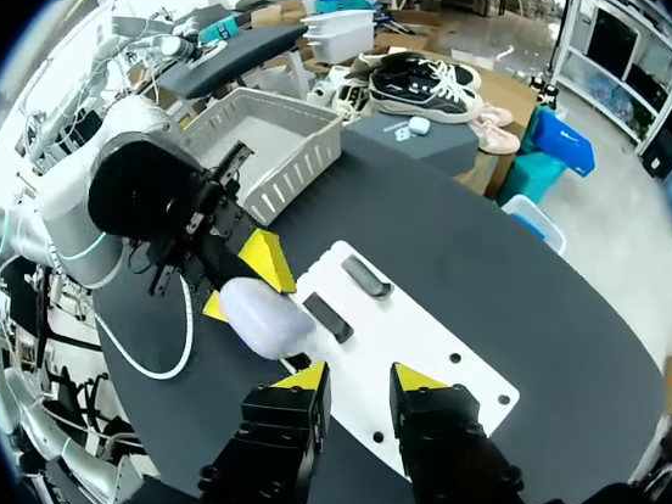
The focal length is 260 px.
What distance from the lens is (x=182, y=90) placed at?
0.863 m

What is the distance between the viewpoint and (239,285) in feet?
0.397

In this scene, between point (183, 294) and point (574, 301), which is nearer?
point (574, 301)

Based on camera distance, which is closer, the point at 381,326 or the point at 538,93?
the point at 381,326

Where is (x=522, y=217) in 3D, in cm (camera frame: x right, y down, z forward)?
(79.7, -16.5, 88.8)

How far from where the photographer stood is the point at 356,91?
0.691m

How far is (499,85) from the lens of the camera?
2.539ft

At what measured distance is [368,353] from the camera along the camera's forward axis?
0.264m

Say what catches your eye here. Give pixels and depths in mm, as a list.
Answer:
- board [430,345]: 252 mm
- case [263,320]: 110 mm
- basket [270,145]: 463 mm

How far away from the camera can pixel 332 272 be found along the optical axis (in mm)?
314

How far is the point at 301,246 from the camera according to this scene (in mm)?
349

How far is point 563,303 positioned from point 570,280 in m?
0.039

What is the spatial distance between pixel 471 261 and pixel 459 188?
11.6 cm

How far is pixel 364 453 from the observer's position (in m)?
0.222

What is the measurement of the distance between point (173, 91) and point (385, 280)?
4.613ft

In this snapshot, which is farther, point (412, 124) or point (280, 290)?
point (412, 124)

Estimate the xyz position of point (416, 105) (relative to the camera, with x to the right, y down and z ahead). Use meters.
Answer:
(0.190, -0.367, 0.538)

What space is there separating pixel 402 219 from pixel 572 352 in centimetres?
30.0
